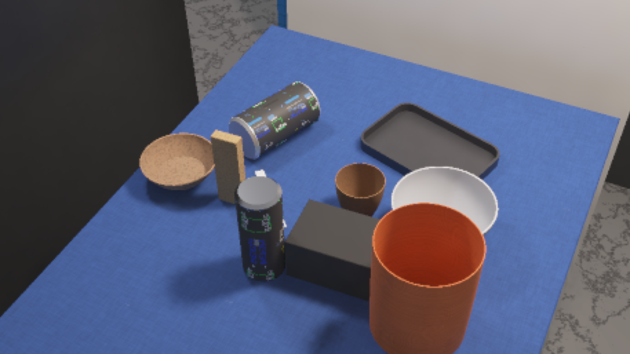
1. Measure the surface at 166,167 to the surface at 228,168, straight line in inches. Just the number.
5.0
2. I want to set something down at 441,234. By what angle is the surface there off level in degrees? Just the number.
89
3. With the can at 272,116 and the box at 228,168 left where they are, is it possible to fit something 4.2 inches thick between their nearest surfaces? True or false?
false
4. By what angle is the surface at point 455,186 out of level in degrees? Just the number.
65
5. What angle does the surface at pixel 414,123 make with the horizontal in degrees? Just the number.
1
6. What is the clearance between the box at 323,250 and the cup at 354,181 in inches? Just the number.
1.1
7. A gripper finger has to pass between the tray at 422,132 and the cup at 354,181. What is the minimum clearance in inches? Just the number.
2.6
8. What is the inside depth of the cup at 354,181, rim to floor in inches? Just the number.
2.1
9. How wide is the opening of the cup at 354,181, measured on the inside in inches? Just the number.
2.4
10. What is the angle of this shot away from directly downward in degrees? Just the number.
46
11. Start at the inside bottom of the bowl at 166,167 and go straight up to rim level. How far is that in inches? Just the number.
1.0
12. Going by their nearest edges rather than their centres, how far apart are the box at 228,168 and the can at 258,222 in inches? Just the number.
3.2
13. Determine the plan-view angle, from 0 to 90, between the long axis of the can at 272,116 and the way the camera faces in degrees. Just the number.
47
